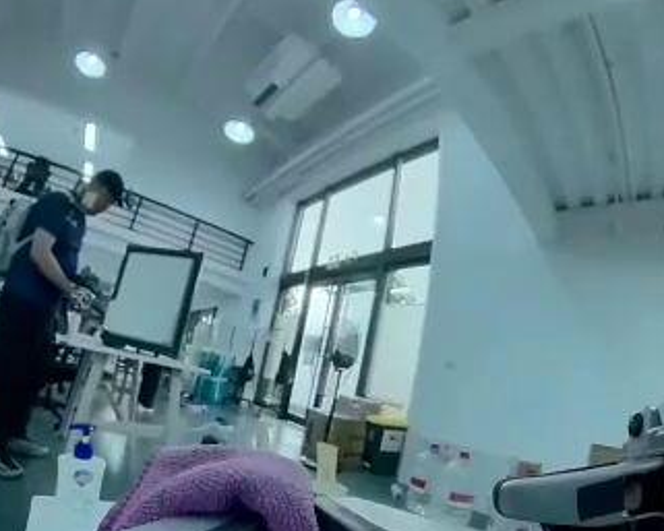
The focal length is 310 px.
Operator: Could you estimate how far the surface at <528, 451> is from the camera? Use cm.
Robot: That's 212.7 cm.
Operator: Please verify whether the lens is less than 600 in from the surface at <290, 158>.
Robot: yes
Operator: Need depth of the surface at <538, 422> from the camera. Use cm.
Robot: Roughly 218.9 cm.
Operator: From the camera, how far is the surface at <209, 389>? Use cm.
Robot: About 466.1 cm from the camera.
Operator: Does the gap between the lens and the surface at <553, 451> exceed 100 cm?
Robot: yes
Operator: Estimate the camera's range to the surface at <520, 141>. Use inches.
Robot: About 79.4 in from the camera.
